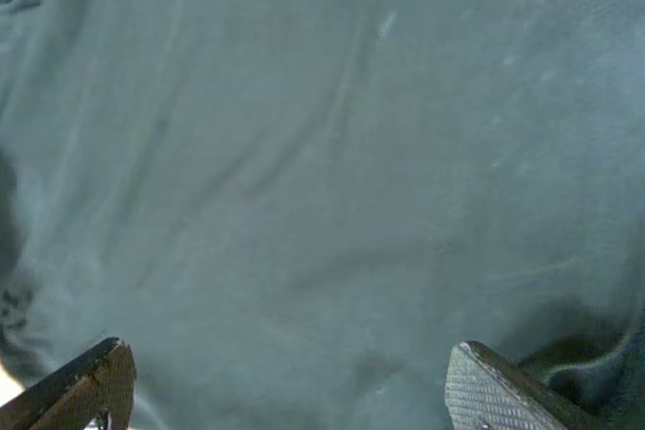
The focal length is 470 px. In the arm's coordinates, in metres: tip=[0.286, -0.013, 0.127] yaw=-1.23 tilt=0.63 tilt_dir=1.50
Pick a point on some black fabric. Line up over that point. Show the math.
Black fabric: at (343, 166)
Where the gripper would land: (464, 224)
Error right in the picture ≈ -0.061 m
Error up in the picture ≈ 0.022 m
Picture right, in the arm's axes = (cos(yaw), sin(yaw)) = (cos(-1.23), sin(-1.23)) = (0.334, -0.942)
Picture up, in the arm's axes = (-sin(yaw), cos(yaw)) = (0.942, 0.334)
Move = error right × picture right + error up × picture up = -0.061 × (0.334, -0.942) + 0.022 × (0.942, 0.334) = (0.000, 0.065) m
Goal = tip + move = (0.286, -0.013) + (0.000, 0.065) = (0.286, 0.052) m
Length of the move = √(0.000² + 0.065²) = 0.065 m
Lined up already (within 0.02 m)? 0.065 ≥ 0.02, so no
